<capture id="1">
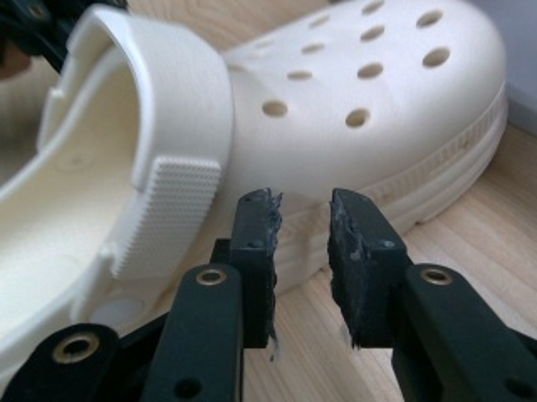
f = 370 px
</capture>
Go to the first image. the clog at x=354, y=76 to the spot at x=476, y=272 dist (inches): 3.5
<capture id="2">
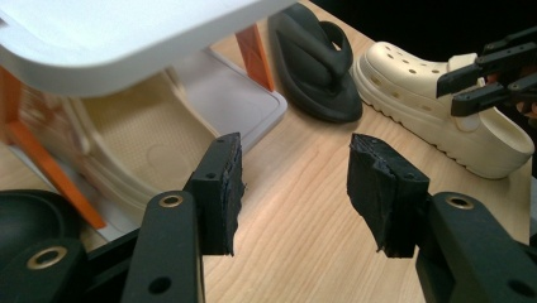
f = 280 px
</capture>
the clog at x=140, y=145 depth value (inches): 8.6
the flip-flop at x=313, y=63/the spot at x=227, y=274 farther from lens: flip-flop at x=313, y=63
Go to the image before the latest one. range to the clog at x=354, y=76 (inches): 5.2
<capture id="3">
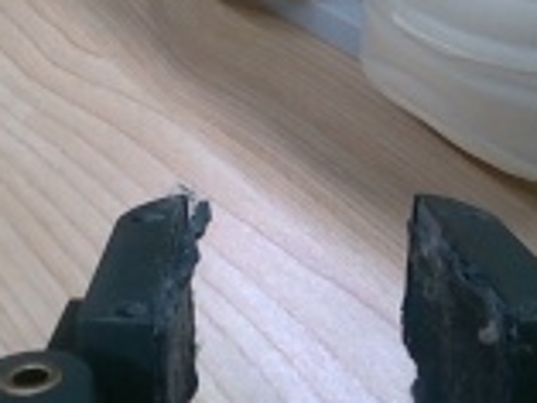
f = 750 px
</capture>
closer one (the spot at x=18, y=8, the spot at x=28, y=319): spot at x=28, y=319
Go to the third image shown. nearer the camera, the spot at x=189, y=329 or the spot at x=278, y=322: spot at x=189, y=329
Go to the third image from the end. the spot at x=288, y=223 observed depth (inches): 4.6
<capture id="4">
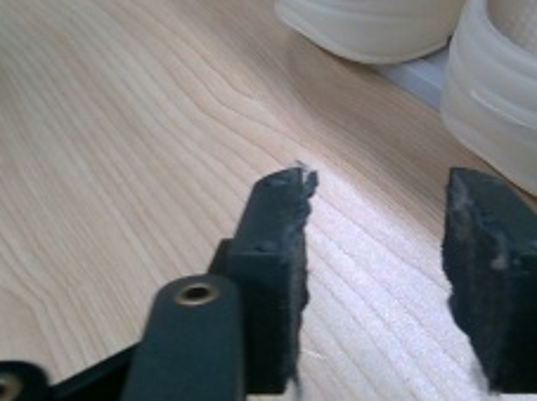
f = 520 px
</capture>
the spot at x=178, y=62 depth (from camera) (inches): 10.4
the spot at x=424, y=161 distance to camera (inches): 7.8
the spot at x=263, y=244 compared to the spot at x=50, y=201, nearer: spot at x=263, y=244
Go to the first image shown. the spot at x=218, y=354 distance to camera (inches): 2.0
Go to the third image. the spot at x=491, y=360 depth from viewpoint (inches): 3.1
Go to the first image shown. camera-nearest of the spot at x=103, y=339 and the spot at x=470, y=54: spot at x=103, y=339
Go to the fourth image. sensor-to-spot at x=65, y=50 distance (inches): 11.4
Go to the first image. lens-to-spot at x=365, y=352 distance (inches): 5.3
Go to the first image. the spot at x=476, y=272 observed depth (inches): 5.6
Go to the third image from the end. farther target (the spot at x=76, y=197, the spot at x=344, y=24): spot at x=344, y=24
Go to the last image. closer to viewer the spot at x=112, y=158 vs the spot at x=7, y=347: spot at x=7, y=347
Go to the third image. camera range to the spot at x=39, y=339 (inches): 7.1
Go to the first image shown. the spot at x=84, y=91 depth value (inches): 5.8
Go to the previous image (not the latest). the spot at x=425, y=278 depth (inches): 3.9
